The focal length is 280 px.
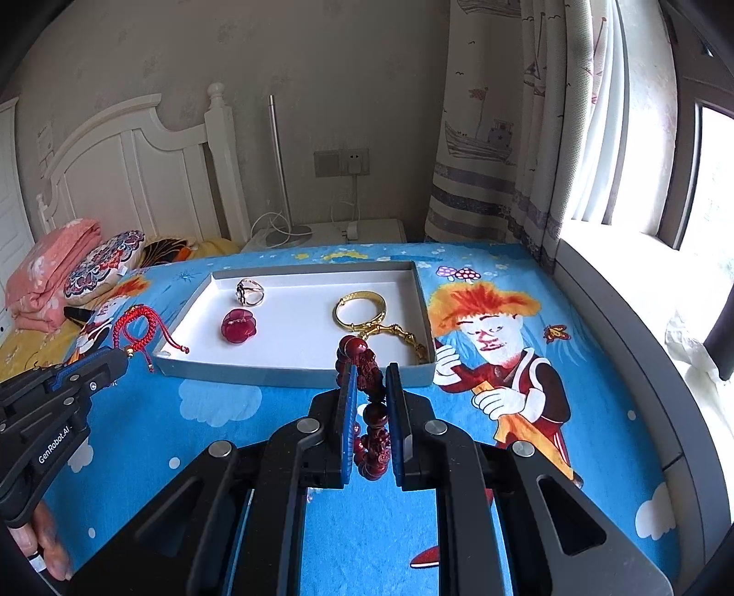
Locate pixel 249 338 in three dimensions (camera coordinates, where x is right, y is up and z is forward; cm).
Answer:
(-13.3, -4.0, 29.6)

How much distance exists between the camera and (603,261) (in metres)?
0.284

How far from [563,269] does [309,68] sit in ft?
2.836

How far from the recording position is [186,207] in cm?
83.9

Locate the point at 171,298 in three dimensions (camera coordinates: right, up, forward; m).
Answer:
(-0.307, 0.008, 0.365)

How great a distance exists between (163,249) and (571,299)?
3.578ft

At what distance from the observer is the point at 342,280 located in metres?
0.368

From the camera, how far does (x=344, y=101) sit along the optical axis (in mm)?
702

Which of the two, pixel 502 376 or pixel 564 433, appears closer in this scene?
pixel 564 433

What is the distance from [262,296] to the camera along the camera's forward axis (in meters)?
0.350

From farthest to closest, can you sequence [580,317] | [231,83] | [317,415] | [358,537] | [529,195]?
[231,83] → [529,195] → [580,317] → [358,537] → [317,415]

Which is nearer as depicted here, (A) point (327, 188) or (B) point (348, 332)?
(B) point (348, 332)

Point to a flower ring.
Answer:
(250, 293)

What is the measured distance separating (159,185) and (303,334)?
3.213 ft

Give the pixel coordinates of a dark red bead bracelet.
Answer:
(369, 381)

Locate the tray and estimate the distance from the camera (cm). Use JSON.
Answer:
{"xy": [294, 374], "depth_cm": 23.0}

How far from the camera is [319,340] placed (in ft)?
0.956

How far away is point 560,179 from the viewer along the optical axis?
0.303 m

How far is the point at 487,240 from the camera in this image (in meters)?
0.609

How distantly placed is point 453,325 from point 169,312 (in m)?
0.390
